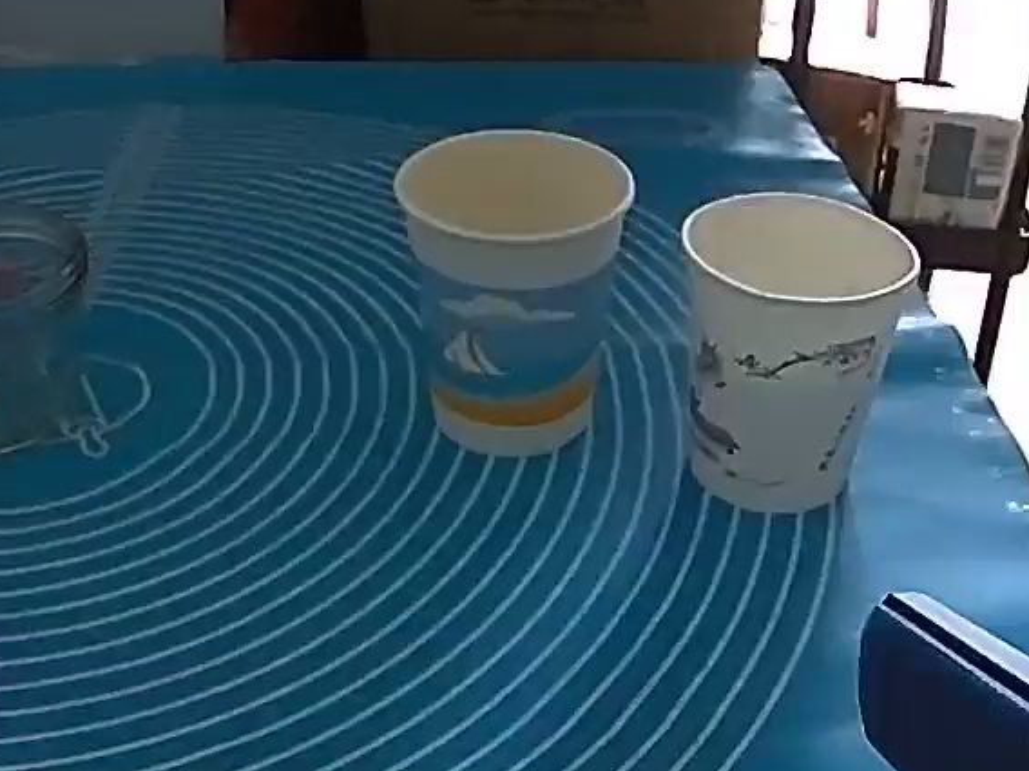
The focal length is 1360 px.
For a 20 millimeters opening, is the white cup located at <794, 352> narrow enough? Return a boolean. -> False
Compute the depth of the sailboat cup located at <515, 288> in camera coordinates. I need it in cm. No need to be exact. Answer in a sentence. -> The sailboat cup located at <515, 288> lies at roughly 38 centimeters from the camera.
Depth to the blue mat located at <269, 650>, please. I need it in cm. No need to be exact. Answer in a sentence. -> The distance between the lens and the blue mat located at <269, 650> is 34 centimeters.
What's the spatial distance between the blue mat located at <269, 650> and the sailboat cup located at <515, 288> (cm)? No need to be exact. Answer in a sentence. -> Measured in 3D, the distance from the blue mat located at <269, 650> to the sailboat cup located at <515, 288> is 12 centimeters.
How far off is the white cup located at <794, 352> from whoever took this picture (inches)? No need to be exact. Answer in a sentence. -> From the viewpoint of this photo, the white cup located at <794, 352> is 14 inches away.
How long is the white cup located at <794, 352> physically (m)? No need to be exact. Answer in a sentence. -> In the real world, the longest dimension of the white cup located at <794, 352> is about 0.10 meters.
